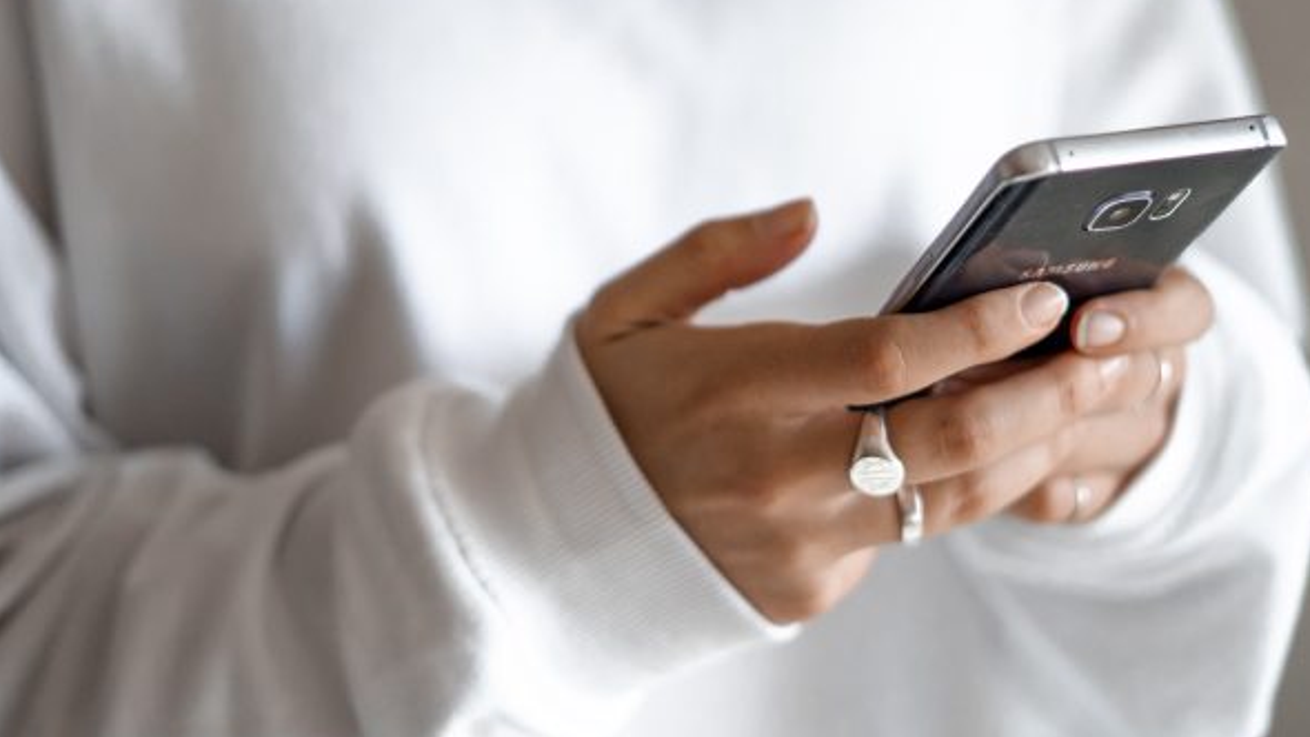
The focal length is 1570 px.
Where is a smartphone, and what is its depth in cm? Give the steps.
Pixel: (1091, 211)
Edges: (882, 309), (1286, 140)
Size in the image = √((1286 - 882)² + (309 - 140)²) = 438 px
Real size ≈ 10.5 cm
Depth = focal length · real size / size in the image = 1570 · 10.5 / 438 = 37.6 cm
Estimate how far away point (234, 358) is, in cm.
52.3
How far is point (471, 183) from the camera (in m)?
0.492
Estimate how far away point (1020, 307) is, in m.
0.394
